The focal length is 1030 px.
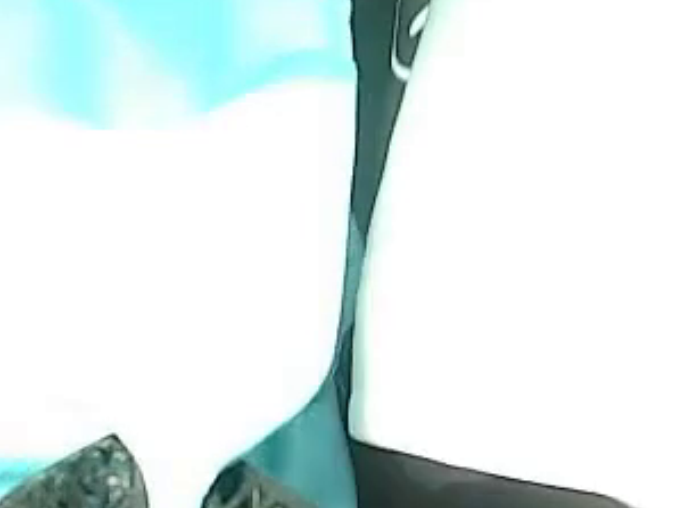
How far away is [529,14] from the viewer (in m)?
0.207

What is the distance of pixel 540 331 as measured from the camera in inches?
8.29

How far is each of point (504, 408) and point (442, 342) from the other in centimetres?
1.8

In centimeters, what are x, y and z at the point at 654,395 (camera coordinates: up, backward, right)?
(-2.8, -21.5, 6.2)

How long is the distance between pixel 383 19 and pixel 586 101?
7.2 cm

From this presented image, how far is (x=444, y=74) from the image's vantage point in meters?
0.209

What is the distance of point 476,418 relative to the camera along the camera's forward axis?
0.209 m

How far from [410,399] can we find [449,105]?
58 millimetres

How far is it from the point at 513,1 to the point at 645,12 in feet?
0.080

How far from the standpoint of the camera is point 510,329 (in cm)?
21.0

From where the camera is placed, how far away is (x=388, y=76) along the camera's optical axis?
26.3 centimetres

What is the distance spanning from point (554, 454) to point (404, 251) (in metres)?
0.050

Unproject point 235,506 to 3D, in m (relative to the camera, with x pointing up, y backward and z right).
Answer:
(-0.030, -0.122, -0.012)

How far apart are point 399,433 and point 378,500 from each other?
7.0 cm

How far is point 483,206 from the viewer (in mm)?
209

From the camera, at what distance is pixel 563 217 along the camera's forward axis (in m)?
0.210

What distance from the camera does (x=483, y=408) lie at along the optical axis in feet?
0.686

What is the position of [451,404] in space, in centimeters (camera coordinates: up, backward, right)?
(-3.0, -20.8, 2.2)
